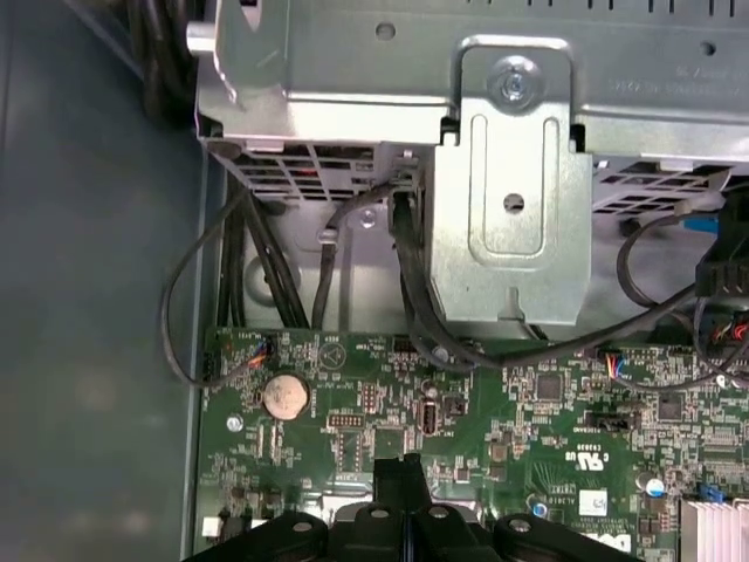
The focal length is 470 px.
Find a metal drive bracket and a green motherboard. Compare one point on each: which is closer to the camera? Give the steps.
Metal drive bracket: at (508, 205), depth ≈ 14.0 cm
Green motherboard: at (547, 439), depth ≈ 21.6 cm
Comparison: 14.0 < 21.6
Closer: metal drive bracket
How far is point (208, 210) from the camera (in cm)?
21.4
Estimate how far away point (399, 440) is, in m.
0.215
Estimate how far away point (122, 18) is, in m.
0.135
